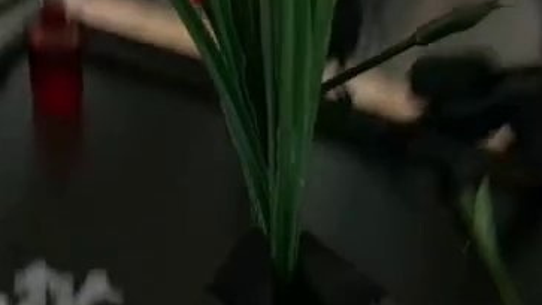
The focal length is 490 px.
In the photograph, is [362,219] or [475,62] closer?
[475,62]

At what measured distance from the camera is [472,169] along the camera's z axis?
645mm

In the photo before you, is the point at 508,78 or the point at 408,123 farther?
the point at 408,123

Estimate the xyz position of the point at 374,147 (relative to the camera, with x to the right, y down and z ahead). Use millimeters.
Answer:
(134, -6, 650)

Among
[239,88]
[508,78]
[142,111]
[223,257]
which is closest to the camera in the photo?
[239,88]

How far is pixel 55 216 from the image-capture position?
0.446m

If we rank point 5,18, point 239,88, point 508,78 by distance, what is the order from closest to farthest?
point 239,88 < point 508,78 < point 5,18

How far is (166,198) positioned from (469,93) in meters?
0.328

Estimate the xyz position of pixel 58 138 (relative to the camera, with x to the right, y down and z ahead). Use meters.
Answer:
(-0.236, -0.016, 0.524)

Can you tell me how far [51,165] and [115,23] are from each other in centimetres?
30.7

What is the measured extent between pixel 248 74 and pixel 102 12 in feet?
2.352

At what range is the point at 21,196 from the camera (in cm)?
45.2

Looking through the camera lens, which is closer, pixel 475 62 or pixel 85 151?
pixel 475 62

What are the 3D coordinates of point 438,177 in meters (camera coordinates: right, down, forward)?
(0.213, 0.032, 0.632)

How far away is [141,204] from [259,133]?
0.406m

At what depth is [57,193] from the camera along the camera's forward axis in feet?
1.529

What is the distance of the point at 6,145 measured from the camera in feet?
1.631

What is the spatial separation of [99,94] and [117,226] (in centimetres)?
21.4

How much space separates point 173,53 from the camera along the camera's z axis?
0.689 meters

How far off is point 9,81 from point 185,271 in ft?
1.123

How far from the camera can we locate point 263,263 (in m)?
0.087

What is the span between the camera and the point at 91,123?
0.554 meters

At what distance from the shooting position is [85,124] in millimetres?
551
